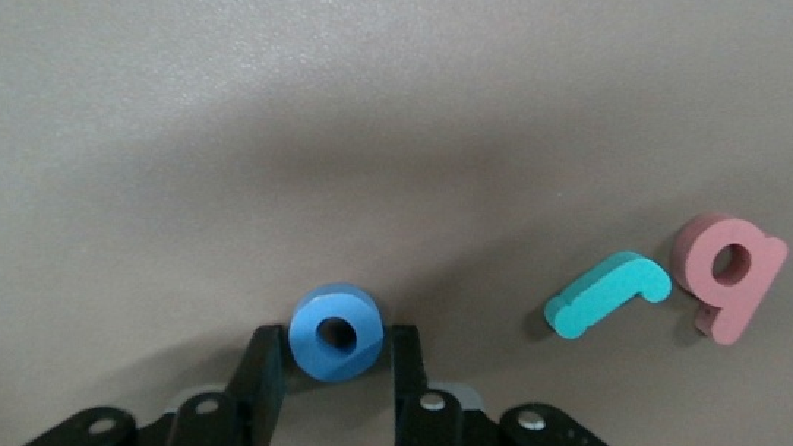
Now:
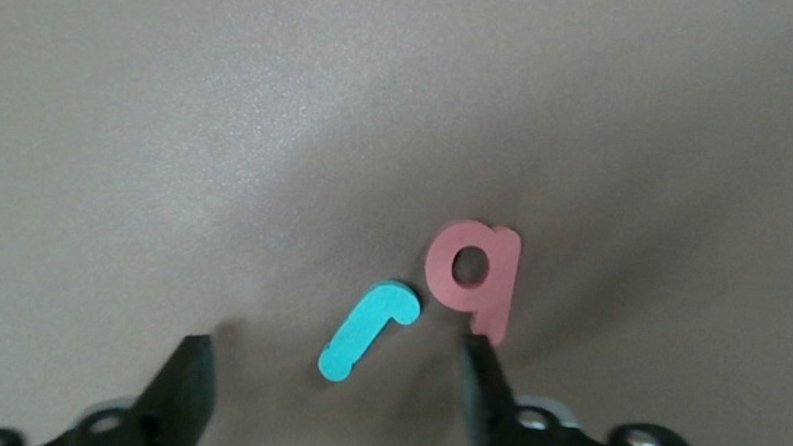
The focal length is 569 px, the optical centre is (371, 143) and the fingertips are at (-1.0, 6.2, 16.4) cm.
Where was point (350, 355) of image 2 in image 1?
[588, 317]
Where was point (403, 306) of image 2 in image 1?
[655, 283]
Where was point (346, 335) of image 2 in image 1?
[590, 296]
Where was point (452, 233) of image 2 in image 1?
[725, 227]
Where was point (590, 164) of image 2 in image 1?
out of view
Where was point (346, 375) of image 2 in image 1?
[578, 335]
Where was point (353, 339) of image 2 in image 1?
[596, 303]
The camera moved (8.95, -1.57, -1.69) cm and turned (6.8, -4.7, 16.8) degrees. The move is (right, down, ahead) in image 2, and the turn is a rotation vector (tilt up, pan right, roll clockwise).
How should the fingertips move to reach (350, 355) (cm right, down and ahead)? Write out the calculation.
Same point in image 1: (588, 317)
Lens distortion: small
With the camera's turn undone = (588, 317) rotated by (-6.8, 4.7, -16.8) degrees = (708, 317)
Parallax in x = 708 − 350 = 358 px
Pixels from centre = 708 − 371 = 337 px
Depth = (focal length × move right − pixels from centre × move ahead) ÷ parallax = (569 × 8.95 − 337 × (-1.69)) ÷ 358 = (5092.55 − (-569.53)) ÷ 358 = 5662.08 ÷ 358 = 15.8 cm
Right of the camera = (x − centre x) × depth ÷ focal length = (350 − 371) × 15.8 ÷ 569 = -0.6 cm
Down from the camera = (y − centre y) × depth ÷ focal length = (355 − 143) × 15.8 ÷ 569 = 5.9 cm
From the fingertips = (right, down, depth) − fingertips = (-0.6, 5.9, 15.8) − (-1.0, 6.2, 16.4) = (0.4, -0.3, -0.6) cm
Would the fingertips close on that exact spot? yes
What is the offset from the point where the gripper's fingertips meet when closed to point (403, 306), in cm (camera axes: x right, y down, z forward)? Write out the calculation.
Same point in image 1: (655, 283)
Lens distortion: small
With the camera's turn undone = (655, 283) rotated by (-6.8, 4.7, -16.8) degrees = (766, 261)
Parallax in x = 766 − 403 = 363 px
Pixels from centre = 766 − 371 = 395 px
Depth = (focal length × move right − pixels from centre × move ahead) ÷ parallax = (569 × 8.95 − 395 × (-1.69)) ÷ 363 = (5092.55 − (-667.55)) ÷ 363 = 5760.1 ÷ 363 = 15.9 cm
Right of the camera = (x − centre x) × depth ÷ focal length = (403 − 371) × 15.9 ÷ 569 = 0.9 cm
Down from the camera = (y − centre y) × depth ÷ focal length = (306 − 143) × 15.9 ÷ 569 = 4.6 cm
From the fingertips = (right, down, depth) − fingertips = (0.9, 4.6, 15.9) − (-1.0, 6.2, 16.4) = (1.9, -1.6, -0.5) cm
Would the fingertips close on that exact spot? maybe
